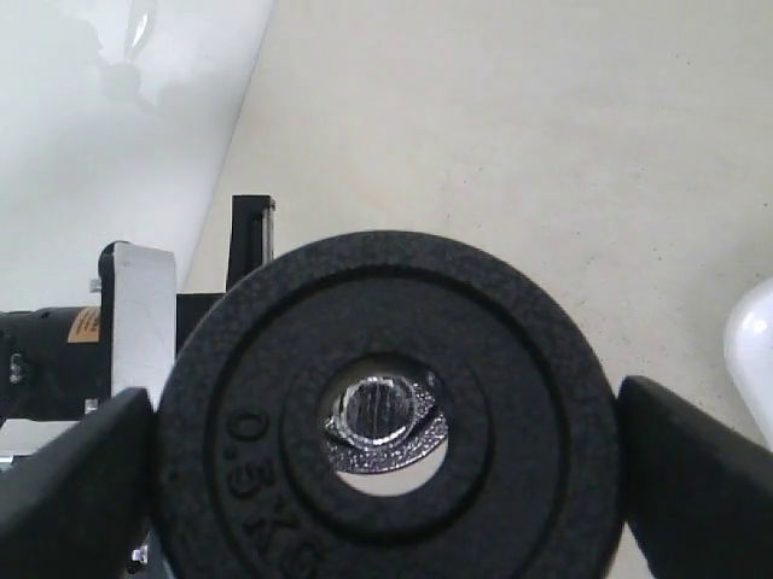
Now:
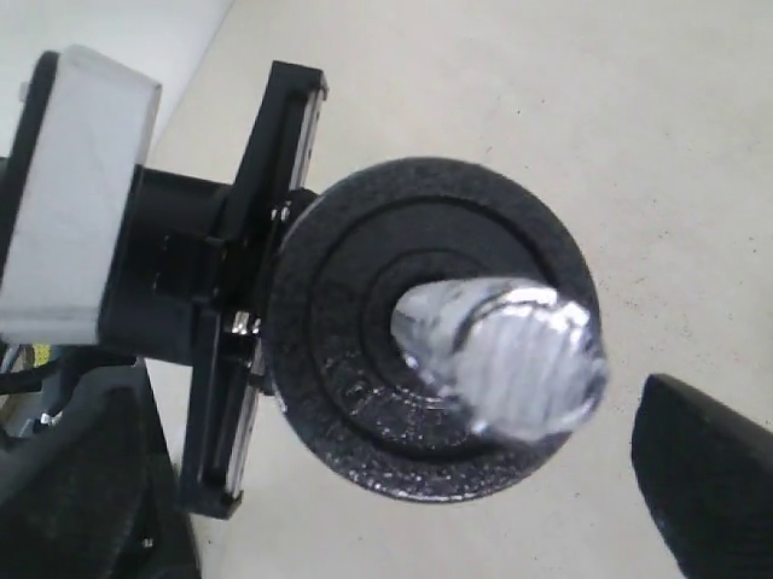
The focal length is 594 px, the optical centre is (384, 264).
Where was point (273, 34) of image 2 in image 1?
[264, 155]
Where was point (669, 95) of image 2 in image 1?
[574, 144]
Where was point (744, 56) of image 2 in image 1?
[623, 100]
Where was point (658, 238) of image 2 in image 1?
[588, 264]
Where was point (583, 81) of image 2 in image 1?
[508, 145]
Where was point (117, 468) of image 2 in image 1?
on the gripper
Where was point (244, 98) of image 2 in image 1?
hidden
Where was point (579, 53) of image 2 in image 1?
[501, 124]
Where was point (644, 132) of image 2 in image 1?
[561, 178]
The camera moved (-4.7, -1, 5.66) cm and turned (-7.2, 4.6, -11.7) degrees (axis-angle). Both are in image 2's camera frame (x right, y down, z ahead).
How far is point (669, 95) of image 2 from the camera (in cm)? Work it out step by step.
Same point in image 1: (574, 144)
Lens distortion: small
Corrected for the turn = (574, 144) rotated by (7.2, -4.6, 11.7) degrees = (556, 105)
Shift in x = 556 - 669 = -113 px
Pixels from centre = 556 - 384 = 172 px
Depth = (focal length * move right - pixels from centre * move ahead) / shift = (594 * (-4.7) - 172 * 5.66) / (-113) = (-2791.8 - 973.52) / (-113) = -3765.32 / (-113) = 33.3 cm
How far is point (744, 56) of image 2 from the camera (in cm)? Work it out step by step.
Same point in image 1: (623, 100)
Lens distortion: small
Corrected for the turn = (623, 100) rotated by (7.2, -4.6, 11.7) degrees = (613, 72)
Shift in x = 613 - 744 = -131 px
Pixels from centre = 613 - 384 = 229 px
Depth = (focal length * move right - pixels from centre * move ahead) / shift = (594 * (-4.7) - 229 * 5.66) / (-131) = (-2791.8 - 1296.14) / (-131) = -4087.94 / (-131) = 31.2 cm
